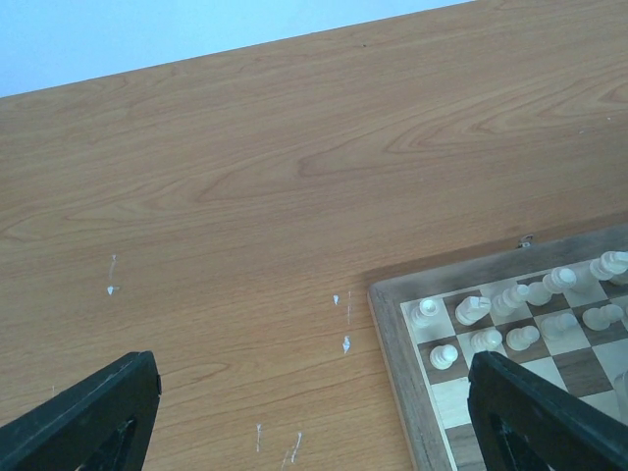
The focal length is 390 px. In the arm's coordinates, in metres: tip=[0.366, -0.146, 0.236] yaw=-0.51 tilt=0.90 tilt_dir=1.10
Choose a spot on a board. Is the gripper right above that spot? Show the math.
Board: pixel (583, 362)
Spot straight below the gripper: (327, 411)
Offset right in the picture ≈ 0.184 m
Offset up in the picture ≈ 0.031 m
Picture right, in the arm's axes = (cos(yaw), sin(yaw)) = (cos(-0.51), sin(-0.51)) = (0.873, -0.488)
Picture up, in the arm's axes = (-sin(yaw), cos(yaw)) = (0.488, 0.873)
Move = offset right * picture right + offset up * picture up = 0.184 * (0.873, -0.488) + 0.031 * (0.488, 0.873) = (0.176, -0.063) m
Target = tip + move = (0.366, -0.146) + (0.176, -0.063) = (0.542, -0.209) m
Length of the move = sqrt(0.176^2 + (-0.063)^2) = 0.187 m
Lined up (within 0.02 m)? 0.187 >= 0.02, so no
